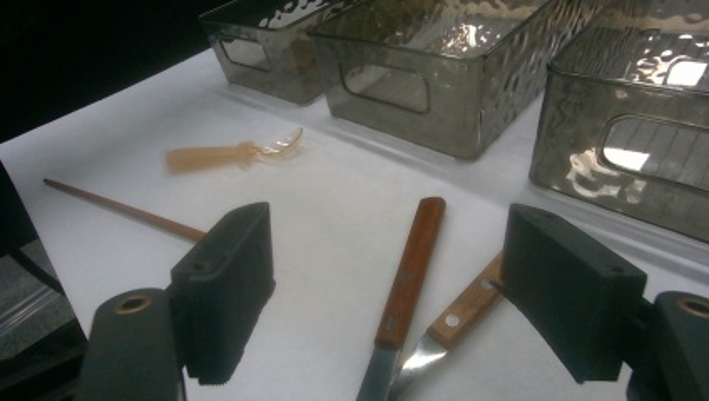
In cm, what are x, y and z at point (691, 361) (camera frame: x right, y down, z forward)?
(4.7, 2.3, 5.1)

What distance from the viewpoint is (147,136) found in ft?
1.240

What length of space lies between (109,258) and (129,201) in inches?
2.44

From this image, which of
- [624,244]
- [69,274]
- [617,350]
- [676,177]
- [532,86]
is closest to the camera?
[617,350]

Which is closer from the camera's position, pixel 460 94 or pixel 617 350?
pixel 617 350

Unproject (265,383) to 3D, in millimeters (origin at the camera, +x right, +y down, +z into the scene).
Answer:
(-42, 87, 172)

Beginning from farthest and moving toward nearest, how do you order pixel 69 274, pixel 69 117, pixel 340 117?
pixel 69 117 → pixel 340 117 → pixel 69 274

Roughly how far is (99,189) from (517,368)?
350 mm

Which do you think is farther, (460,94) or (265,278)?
(460,94)

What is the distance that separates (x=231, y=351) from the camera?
0.072 meters

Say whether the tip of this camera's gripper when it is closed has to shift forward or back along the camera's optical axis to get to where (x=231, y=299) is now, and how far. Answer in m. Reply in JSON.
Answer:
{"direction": "back", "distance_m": 0.042}

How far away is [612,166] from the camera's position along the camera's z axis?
18.5 cm

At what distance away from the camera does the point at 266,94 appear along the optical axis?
39.6 centimetres

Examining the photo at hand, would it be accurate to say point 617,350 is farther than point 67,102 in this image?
No

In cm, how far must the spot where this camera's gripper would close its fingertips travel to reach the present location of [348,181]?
15.8

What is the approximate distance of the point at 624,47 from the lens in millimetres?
311

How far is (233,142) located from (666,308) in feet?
1.084

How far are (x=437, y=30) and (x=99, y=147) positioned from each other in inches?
15.53

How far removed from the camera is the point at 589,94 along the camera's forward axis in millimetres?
171

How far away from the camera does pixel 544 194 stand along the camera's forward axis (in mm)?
224

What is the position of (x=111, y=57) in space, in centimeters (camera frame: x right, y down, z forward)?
(-36.6, -21.6, 54.4)

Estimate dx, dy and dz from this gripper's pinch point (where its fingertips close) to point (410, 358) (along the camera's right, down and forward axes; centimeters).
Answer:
(1.6, 6.4, 4.9)

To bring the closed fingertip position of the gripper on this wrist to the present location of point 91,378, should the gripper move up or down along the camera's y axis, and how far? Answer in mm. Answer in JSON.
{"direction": "down", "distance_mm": 17}

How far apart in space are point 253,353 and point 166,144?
258 millimetres

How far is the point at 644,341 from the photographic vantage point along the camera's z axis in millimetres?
63

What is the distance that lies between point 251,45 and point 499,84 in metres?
0.241

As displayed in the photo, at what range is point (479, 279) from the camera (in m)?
0.178
